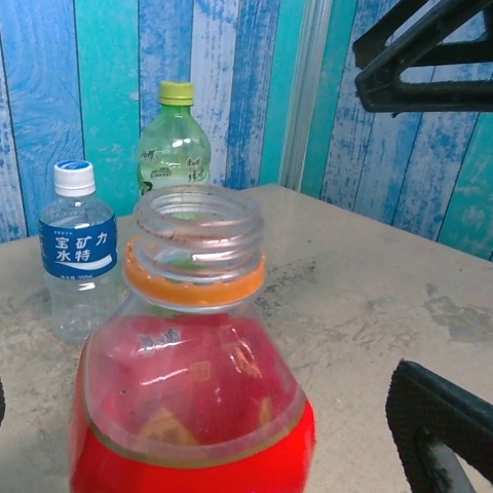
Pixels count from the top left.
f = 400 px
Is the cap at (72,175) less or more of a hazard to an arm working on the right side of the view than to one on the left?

less

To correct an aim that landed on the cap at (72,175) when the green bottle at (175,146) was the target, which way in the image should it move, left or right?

right

